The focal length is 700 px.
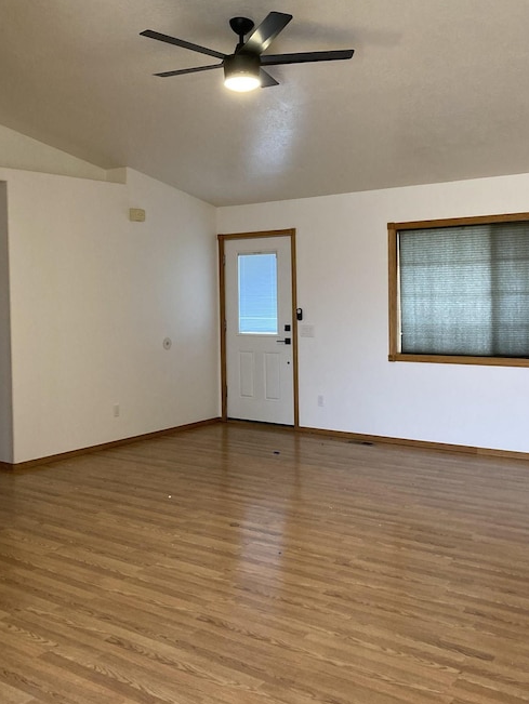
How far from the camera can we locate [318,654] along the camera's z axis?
293 cm

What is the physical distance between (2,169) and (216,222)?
110 inches

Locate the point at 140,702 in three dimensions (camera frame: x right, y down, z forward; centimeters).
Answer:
(-45, 126, 258)

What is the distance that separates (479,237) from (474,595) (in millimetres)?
3640

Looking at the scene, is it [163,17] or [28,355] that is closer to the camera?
[163,17]

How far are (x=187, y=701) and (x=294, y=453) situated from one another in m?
3.94

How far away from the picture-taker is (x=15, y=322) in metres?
5.79

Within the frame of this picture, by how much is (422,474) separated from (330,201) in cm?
287

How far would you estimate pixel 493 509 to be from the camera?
4.78 meters

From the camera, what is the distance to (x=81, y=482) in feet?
18.1

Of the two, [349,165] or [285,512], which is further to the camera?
[349,165]

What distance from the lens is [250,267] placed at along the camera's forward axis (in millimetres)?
7753

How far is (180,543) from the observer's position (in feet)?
13.7

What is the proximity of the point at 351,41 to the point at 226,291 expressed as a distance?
4.13 meters

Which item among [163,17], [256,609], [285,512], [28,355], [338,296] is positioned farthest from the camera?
[338,296]

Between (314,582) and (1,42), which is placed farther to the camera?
(1,42)

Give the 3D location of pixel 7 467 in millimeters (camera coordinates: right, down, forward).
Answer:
(-2191, 982, 5905)

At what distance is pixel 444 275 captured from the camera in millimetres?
6462

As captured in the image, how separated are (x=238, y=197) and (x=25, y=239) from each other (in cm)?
247

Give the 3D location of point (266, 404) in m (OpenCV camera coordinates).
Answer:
(0.02, 0.58, 7.73)

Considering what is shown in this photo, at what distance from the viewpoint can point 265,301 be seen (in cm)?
767

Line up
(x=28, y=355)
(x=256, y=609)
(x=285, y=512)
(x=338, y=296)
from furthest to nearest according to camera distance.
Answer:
(x=338, y=296)
(x=28, y=355)
(x=285, y=512)
(x=256, y=609)

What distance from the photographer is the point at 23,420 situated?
590 centimetres
